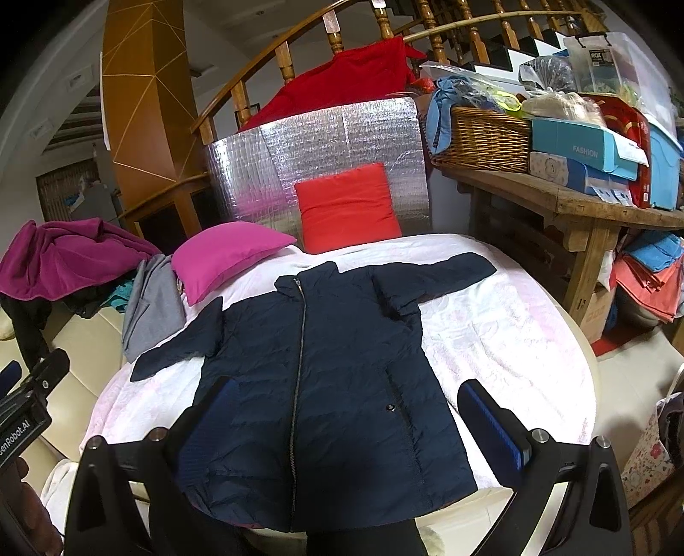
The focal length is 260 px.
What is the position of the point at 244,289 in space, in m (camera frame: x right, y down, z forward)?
(-0.330, -0.035, 0.812)

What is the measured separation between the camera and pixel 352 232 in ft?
3.295

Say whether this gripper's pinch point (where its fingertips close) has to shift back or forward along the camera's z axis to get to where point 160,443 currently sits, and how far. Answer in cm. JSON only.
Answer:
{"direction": "back", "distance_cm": 7.1}

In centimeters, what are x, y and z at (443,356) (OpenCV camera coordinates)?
(17.5, 10.1, 44.2)

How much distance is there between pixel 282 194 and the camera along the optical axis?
1139 mm

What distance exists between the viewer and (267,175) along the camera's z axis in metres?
1.080

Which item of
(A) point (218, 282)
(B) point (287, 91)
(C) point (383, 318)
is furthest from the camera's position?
(B) point (287, 91)

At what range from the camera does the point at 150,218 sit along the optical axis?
0.935m

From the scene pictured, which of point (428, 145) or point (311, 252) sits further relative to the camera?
point (311, 252)

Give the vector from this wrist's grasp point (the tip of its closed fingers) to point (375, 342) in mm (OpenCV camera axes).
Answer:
(53, 42, 354)

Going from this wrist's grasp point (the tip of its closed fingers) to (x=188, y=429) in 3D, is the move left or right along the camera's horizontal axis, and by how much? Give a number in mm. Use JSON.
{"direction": "left", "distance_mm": 54}

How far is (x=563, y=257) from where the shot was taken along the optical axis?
0.639 m

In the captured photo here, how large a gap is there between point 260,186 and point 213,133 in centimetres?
40.8

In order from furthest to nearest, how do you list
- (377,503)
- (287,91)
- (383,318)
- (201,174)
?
(201,174), (287,91), (383,318), (377,503)

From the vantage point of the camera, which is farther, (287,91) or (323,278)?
(287,91)

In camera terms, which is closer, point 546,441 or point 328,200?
point 546,441

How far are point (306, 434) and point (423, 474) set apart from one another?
17.7cm

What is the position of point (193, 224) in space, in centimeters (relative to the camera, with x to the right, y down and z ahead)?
(-67.8, -33.9, 99.6)

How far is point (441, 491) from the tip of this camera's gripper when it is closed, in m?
0.240

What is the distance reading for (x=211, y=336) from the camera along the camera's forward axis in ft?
1.766

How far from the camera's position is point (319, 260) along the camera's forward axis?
901 millimetres

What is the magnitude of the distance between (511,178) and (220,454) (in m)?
0.892

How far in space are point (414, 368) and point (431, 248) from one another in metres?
0.535

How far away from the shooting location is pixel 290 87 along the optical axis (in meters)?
0.857

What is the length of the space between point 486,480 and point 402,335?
298 mm

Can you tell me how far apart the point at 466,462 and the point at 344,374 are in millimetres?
247

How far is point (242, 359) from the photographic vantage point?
52.5 centimetres
